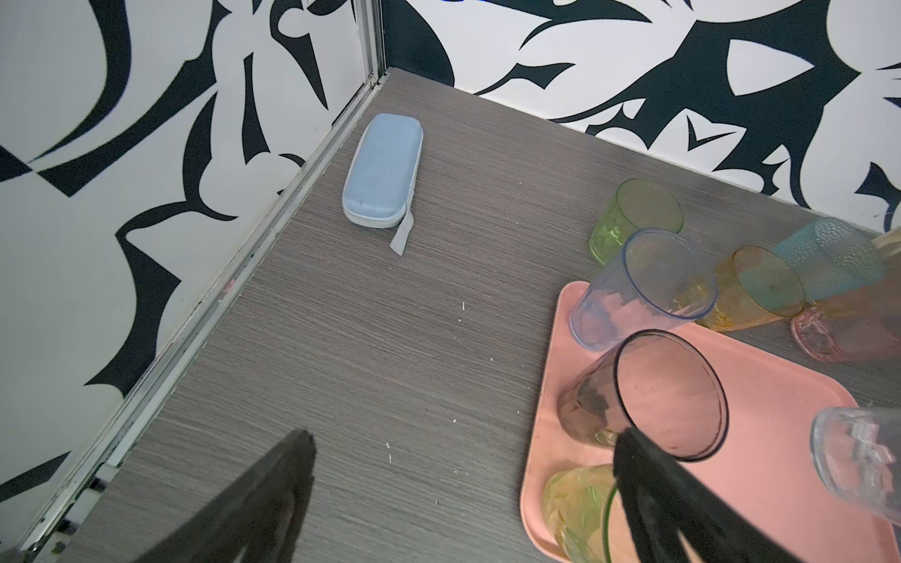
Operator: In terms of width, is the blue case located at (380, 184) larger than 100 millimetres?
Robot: No
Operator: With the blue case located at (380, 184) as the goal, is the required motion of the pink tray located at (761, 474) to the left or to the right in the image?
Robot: left
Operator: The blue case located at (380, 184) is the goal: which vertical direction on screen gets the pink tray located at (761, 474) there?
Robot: up
